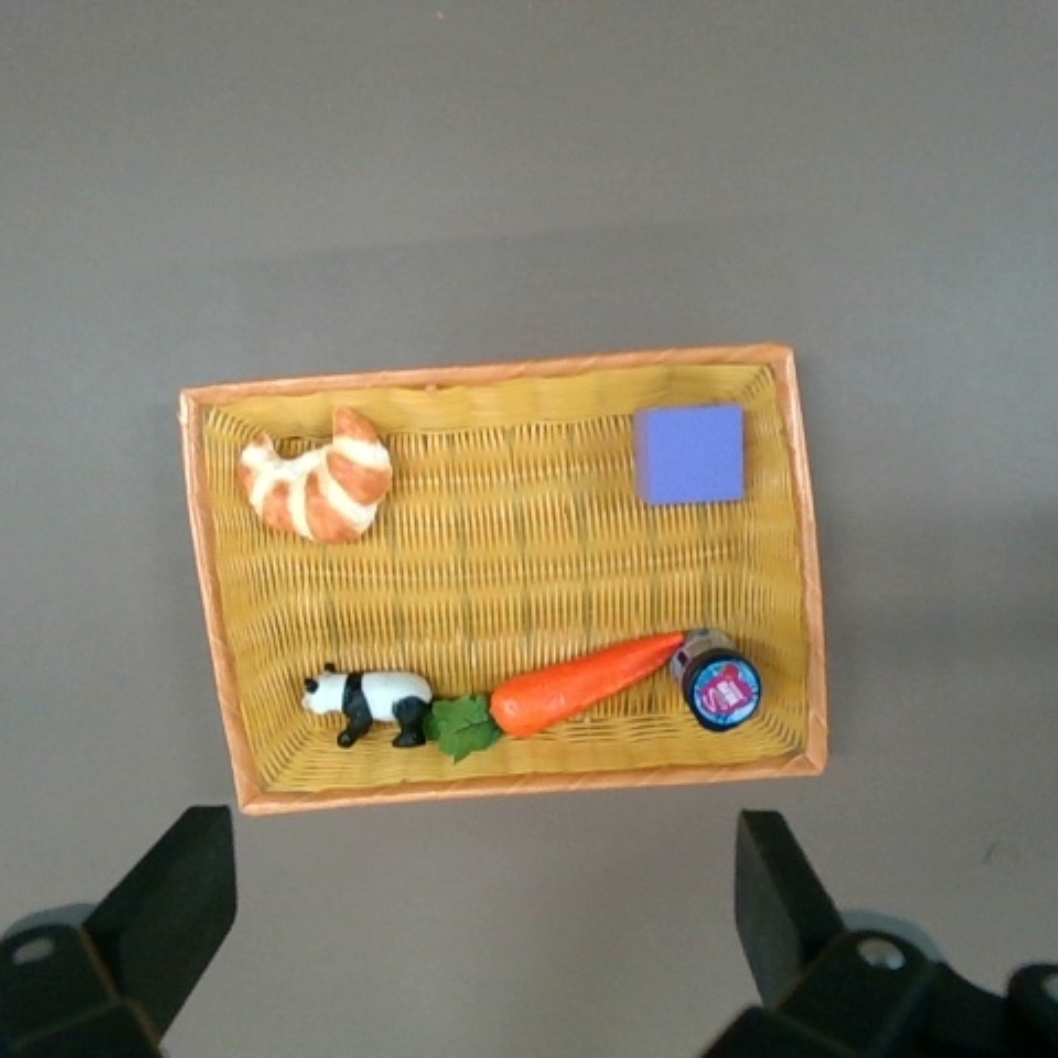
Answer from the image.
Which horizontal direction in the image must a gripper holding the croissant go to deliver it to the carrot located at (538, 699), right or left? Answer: right
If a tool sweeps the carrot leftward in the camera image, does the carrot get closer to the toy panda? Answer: yes
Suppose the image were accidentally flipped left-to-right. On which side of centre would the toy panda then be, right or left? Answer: right
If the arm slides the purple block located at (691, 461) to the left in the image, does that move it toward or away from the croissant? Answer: toward
